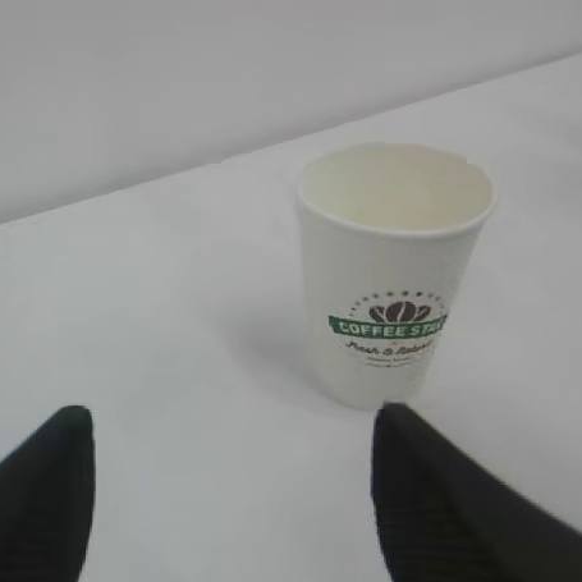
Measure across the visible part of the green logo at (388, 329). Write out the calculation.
True span ~ 4.8 cm
Edges: (338, 335), (444, 324)
Span in pixels = sqrt((444 - 338)**2 + (335 - 324)**2) = 107 px
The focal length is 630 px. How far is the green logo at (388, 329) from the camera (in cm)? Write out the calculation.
Depth = focal length * true span / span in pixels = 630 * 4.8 / 107 = 28.3 cm
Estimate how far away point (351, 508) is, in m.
0.274
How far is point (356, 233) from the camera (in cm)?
24.6
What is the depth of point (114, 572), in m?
0.254
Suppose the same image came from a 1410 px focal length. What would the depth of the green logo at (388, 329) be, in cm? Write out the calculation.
Depth = focal length * true span / span in pixels = 1410 * 4.8 / 107 = 63.3 cm
